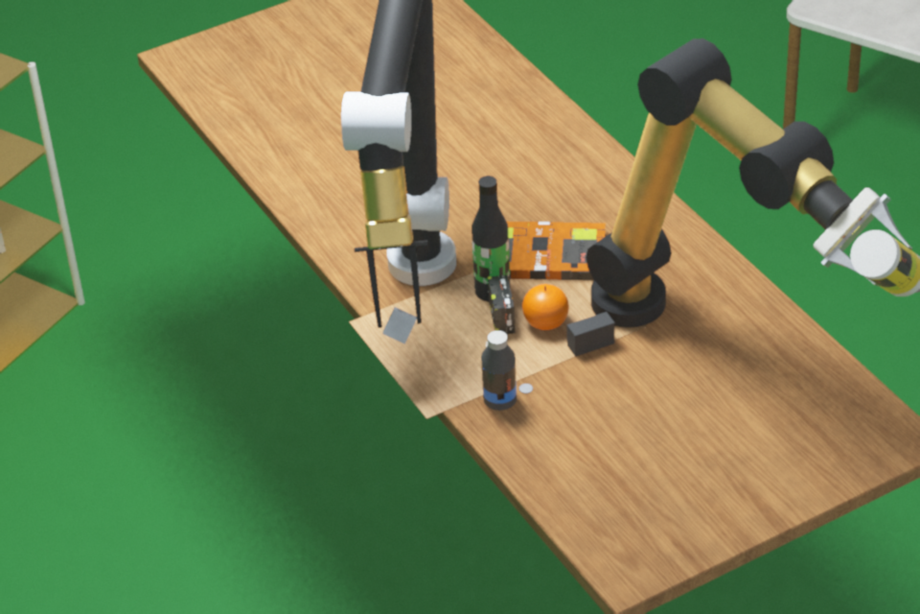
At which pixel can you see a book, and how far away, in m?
(551, 249), 3.717 m

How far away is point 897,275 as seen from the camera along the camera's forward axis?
3.039 m

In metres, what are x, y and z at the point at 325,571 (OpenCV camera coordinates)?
(-0.274, 0.537, 4.468)

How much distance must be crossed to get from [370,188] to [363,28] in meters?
0.982

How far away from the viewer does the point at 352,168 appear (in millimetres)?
3946

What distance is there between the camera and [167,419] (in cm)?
482.4

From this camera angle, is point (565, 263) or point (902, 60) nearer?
point (565, 263)

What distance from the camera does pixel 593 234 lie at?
3.743 m

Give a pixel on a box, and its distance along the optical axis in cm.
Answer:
(501, 304), 355.8 cm

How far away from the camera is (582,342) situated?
352.8 centimetres

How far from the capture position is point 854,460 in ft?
10.962

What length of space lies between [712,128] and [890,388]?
1.742 meters

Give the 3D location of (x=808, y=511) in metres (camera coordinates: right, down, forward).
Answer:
(0.518, 0.304, 3.266)

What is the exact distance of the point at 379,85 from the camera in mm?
3356

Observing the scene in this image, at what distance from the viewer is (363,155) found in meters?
3.364

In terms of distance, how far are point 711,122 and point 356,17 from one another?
1.276 m

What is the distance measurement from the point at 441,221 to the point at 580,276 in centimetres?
25.9

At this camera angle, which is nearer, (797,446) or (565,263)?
(797,446)

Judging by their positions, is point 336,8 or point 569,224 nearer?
point 569,224
